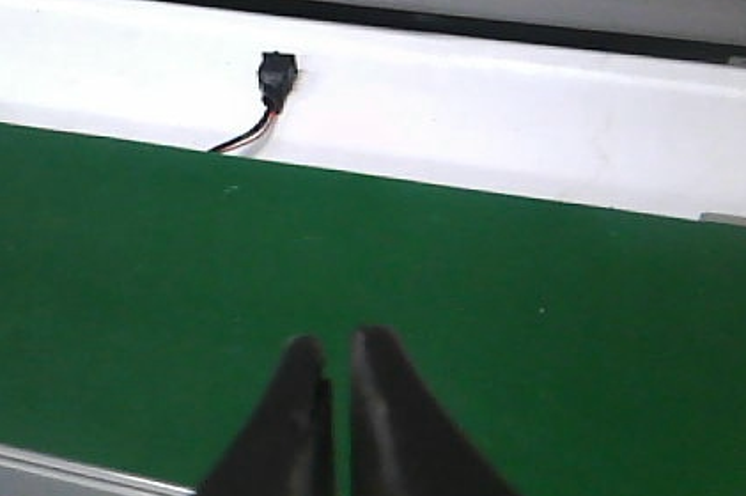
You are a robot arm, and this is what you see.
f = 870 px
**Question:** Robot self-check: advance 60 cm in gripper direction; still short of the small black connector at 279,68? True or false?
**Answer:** False

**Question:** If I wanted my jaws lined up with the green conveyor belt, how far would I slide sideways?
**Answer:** Right 12 cm

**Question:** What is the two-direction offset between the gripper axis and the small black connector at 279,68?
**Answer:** Left 4 cm, down 6 cm

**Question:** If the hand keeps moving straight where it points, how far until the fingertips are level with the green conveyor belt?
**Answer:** Approx. 16 cm

